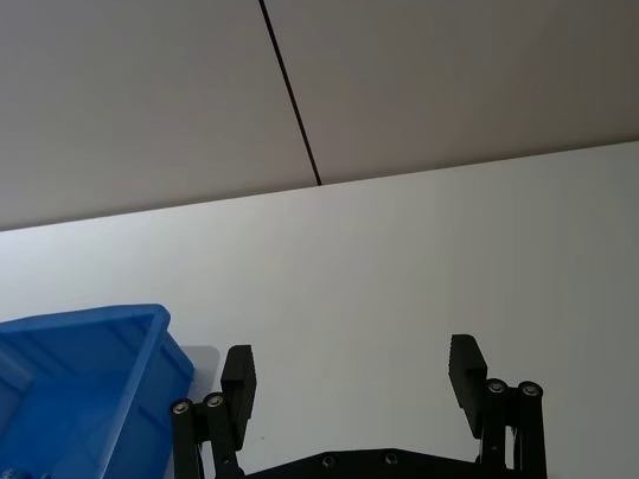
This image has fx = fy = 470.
(1) Assess if the spot at pixel (619, 31) is at a larger distance from the camera than the spot at pixel (52, 250). Answer yes or no.
Solution: no
(2) Assess if the spot at pixel (296, 439) is at a larger distance from the camera than the spot at pixel (178, 121). Answer yes or no.
Solution: no
(3) Assess if the spot at pixel (410, 64) is at a larger distance from the camera than the spot at pixel (427, 366). Answer yes or no.
Solution: yes
(4) Can you tell how far the spot at pixel (427, 325) is from the camera?
Solution: 37.6 cm
(5) Length of the straight line joining the spot at pixel (427, 366) and the spot at pixel (52, 250)?
Solution: 48.1 cm
(6) Please give distance of the spot at pixel (178, 121) from the spot at pixel (427, 325).
Solution: 34.4 cm
